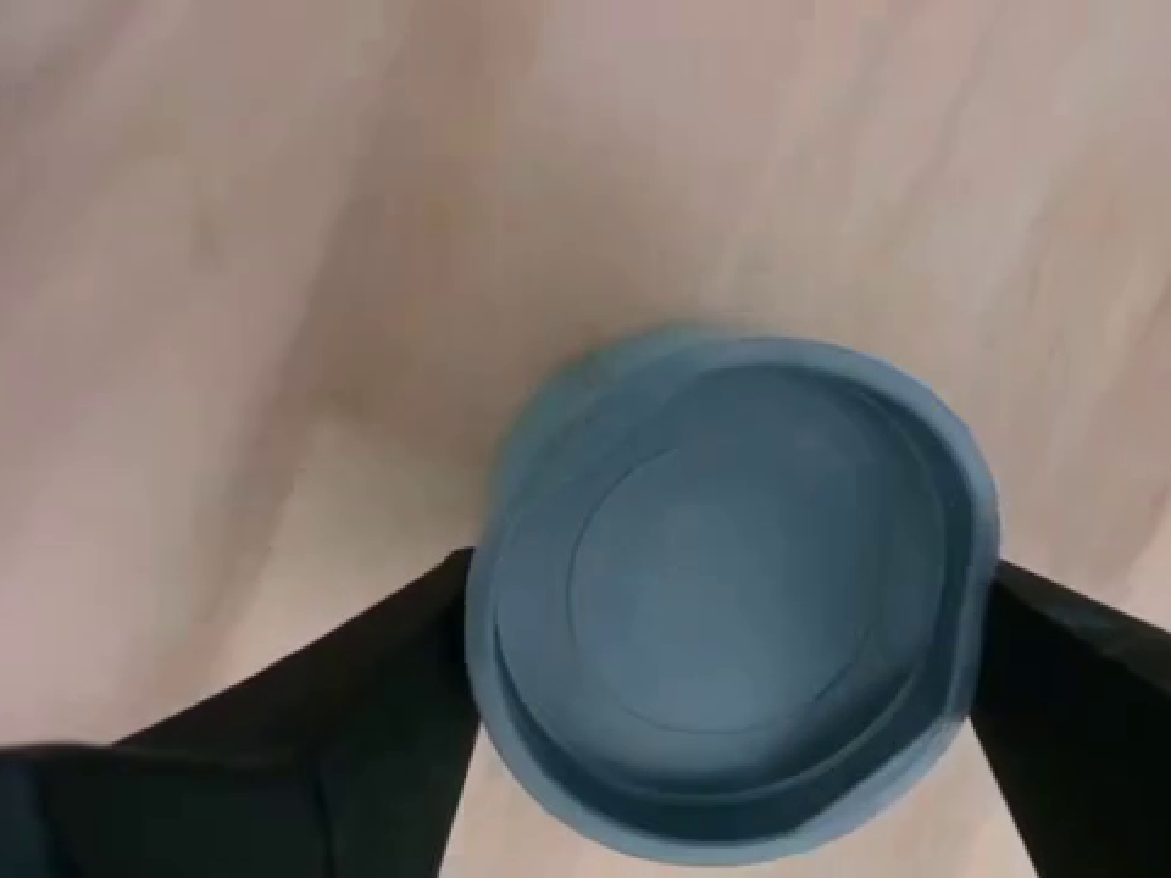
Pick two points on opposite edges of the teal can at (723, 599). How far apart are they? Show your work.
Actual size: about 6.2 cm
Endpoints: (472, 561), (980, 639)
Size in pixels = sqrt((980 - 472)^2 + (639 - 561)^2) = 514 px
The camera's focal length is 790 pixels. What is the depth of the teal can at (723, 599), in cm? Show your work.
Distance from the camera = focal length * actual size / size in pixels = 790 * 6.2 / 514 = 9.5 cm
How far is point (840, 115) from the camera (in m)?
0.110
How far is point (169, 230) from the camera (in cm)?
10.0
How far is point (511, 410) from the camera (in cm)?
11.2
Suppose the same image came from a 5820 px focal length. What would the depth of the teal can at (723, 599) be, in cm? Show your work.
Distance from the camera = focal length * actual size / size in pixels = 5820 * 6.2 / 514 = 70.2 cm
